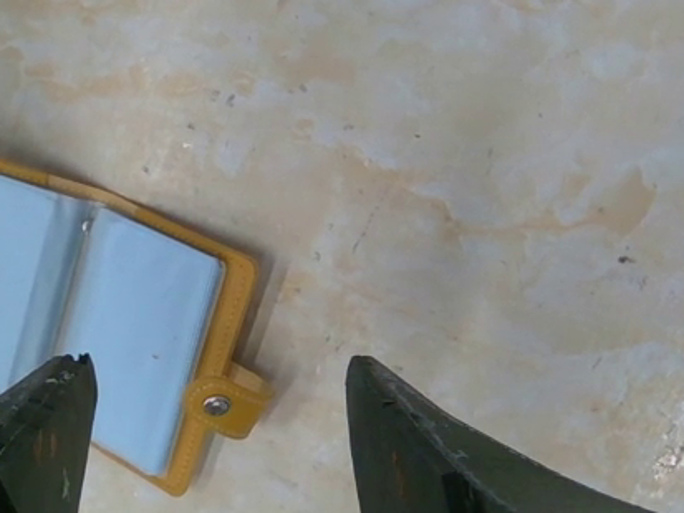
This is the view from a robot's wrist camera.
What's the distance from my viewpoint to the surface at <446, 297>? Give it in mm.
255

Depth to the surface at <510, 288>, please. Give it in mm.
249

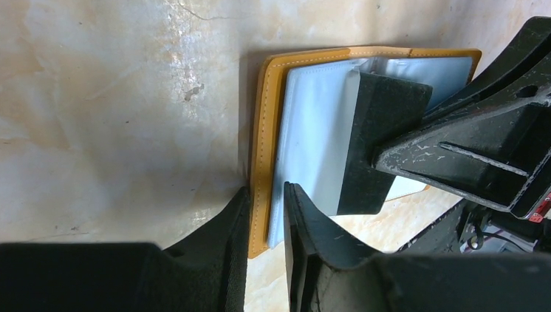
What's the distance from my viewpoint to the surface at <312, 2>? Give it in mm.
133

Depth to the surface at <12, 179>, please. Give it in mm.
90

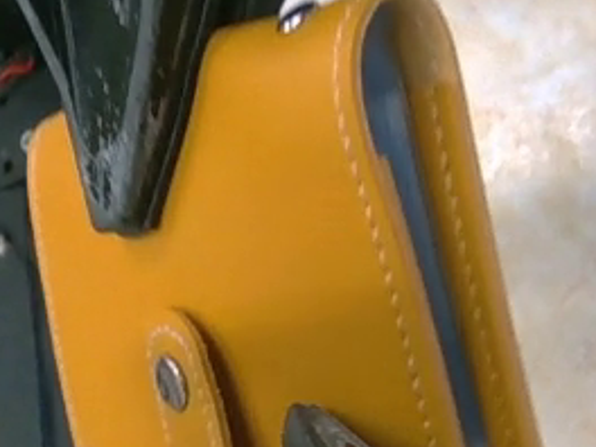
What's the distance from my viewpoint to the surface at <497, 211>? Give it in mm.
375

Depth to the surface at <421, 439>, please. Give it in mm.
129

